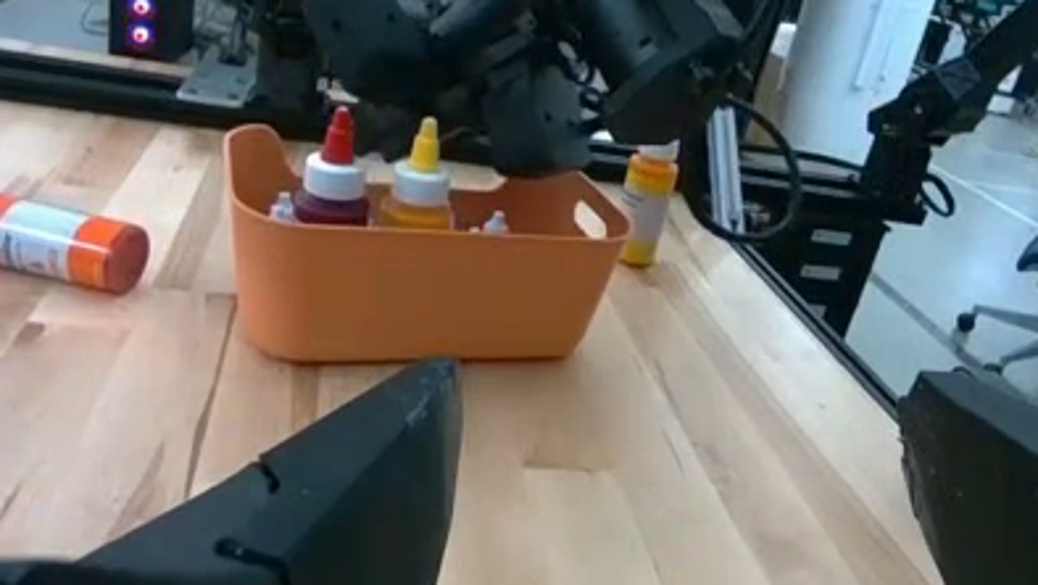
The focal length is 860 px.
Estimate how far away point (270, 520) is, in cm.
6.3
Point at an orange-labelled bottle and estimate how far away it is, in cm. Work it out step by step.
Pixel: (75, 249)
Edge pixels: (13, 267), (29, 200)
Span in pixels = √((29 - 13)² + (267 - 200)²) = 69 px
Real span ≈ 3.5 cm
Depth = focal length × real span / span in pixels = 860 × 3.5 / 69 = 43.6 cm
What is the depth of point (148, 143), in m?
0.619
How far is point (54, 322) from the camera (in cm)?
41.5
